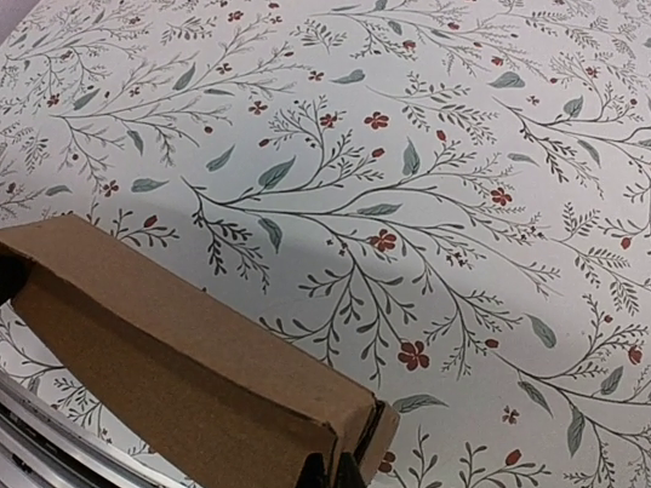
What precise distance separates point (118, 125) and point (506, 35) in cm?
35.8

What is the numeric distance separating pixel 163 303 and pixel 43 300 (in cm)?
7.3

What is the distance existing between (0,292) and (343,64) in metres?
0.292

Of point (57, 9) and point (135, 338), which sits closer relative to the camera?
point (135, 338)

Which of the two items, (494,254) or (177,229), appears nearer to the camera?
(494,254)

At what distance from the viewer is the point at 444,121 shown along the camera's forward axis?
0.291 metres

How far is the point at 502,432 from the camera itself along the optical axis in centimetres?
20.7

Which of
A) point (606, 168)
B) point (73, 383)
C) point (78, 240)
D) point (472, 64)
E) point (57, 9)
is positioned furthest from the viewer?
point (57, 9)

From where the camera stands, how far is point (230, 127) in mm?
305

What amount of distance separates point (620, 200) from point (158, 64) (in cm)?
41.3

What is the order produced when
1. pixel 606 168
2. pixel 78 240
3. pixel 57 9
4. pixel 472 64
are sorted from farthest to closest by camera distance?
pixel 57 9 > pixel 472 64 > pixel 606 168 > pixel 78 240

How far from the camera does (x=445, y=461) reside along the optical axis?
0.671 ft

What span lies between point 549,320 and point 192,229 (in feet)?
0.795

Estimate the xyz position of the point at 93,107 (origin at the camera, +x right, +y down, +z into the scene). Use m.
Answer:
(-0.218, -0.131, 0.335)

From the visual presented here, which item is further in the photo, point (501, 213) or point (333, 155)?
point (333, 155)

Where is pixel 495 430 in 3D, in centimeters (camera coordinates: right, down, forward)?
(9.8, 10.7, 20.8)

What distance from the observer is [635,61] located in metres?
0.309

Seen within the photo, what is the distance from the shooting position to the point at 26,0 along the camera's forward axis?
1.538 ft

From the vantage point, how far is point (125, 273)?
0.158m

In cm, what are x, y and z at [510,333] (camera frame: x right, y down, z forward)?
(11.2, 5.4, 22.9)

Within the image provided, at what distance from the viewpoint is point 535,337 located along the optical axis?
22.6cm

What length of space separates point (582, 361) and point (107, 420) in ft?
1.005

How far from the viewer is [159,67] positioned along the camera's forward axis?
1.131 feet
